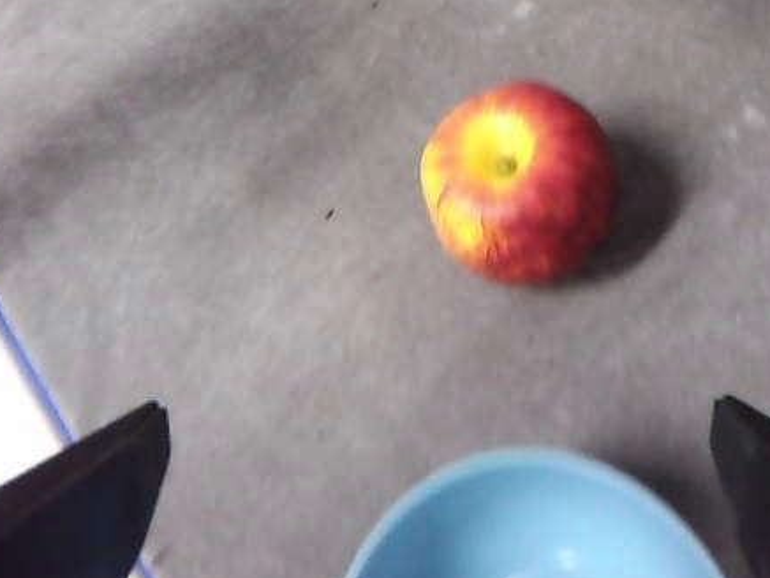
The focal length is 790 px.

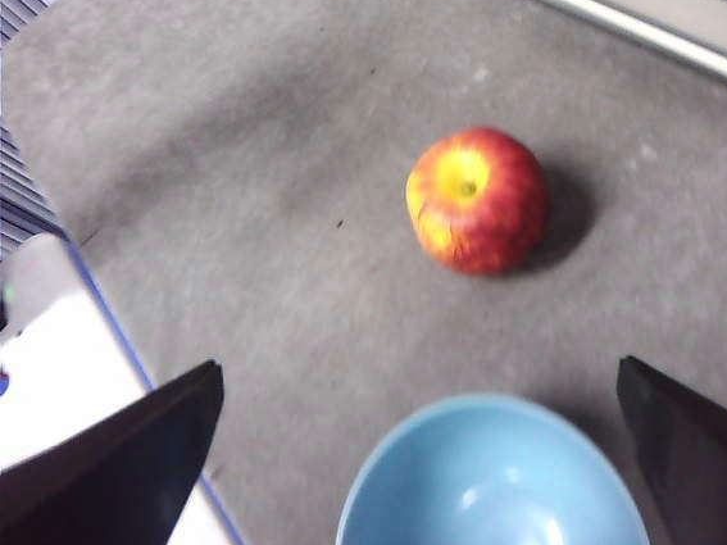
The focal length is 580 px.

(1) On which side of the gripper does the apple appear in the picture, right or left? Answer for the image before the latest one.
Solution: Right.
